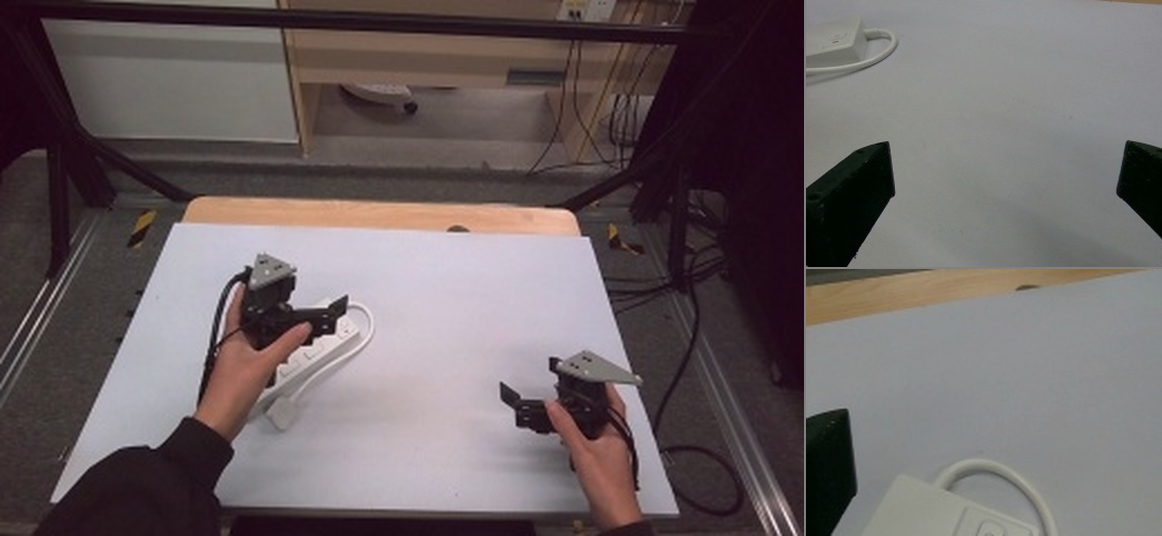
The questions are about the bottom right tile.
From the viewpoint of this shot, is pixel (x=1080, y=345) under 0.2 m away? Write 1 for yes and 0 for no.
0

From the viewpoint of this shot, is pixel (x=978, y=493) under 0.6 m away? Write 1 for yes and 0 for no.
1

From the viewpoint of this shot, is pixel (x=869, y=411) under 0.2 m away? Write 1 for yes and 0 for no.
0

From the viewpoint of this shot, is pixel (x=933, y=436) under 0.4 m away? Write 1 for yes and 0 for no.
1

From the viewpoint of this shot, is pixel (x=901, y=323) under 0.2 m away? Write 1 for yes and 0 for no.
0

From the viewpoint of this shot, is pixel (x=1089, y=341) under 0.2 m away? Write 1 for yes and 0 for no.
0

